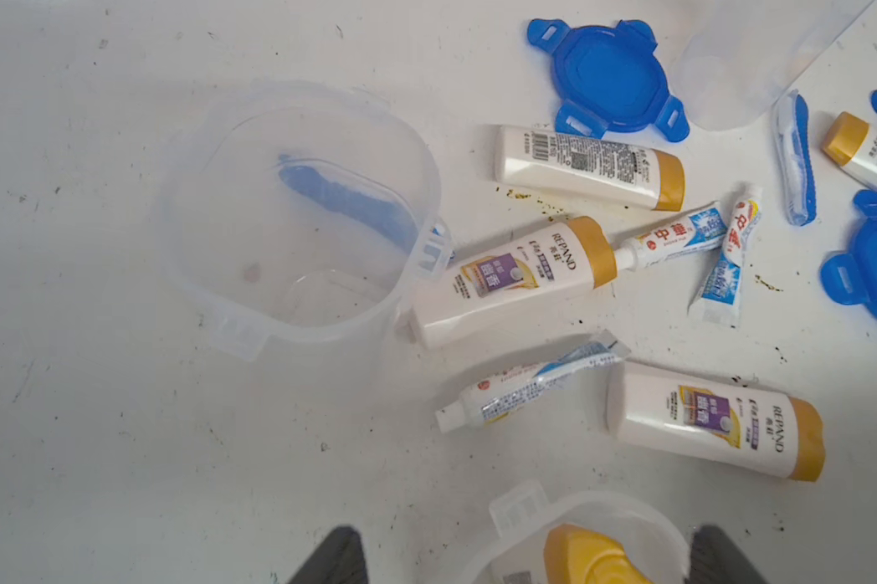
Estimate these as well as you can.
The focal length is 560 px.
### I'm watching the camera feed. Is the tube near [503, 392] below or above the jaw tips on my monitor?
above

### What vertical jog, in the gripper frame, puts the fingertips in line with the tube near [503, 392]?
down by 0.115 m

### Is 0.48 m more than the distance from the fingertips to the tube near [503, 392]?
yes

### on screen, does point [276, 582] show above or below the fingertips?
below

